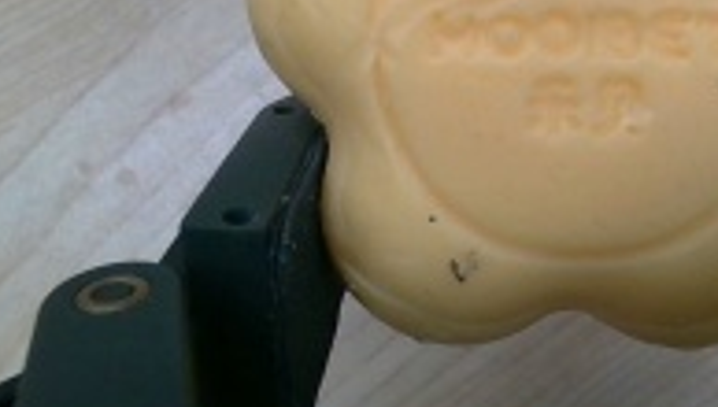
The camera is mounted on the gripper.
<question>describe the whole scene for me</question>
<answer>A pale yellow object with scalloped edges and molded lettering fills the upper right, with a couple of small dark marks on it. A dark gripper finger comes up from the lower left and meets its side. Behind them is a light, wood-look surface.</answer>
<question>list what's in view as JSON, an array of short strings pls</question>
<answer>["pale yellow scalloped soap-like object", "dark gripper finger", "light wood-look surface"]</answer>
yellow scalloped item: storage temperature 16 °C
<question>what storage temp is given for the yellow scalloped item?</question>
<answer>16 °C</answer>
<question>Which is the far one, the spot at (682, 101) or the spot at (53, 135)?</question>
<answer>the spot at (53, 135)</answer>
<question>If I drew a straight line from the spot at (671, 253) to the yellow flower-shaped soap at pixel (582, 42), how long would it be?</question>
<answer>1.9 centimeters</answer>
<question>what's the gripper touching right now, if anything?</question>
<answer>Its dark finger is against the side of a pale yellow, scalloped object that looks like a bar of soap.</answer>
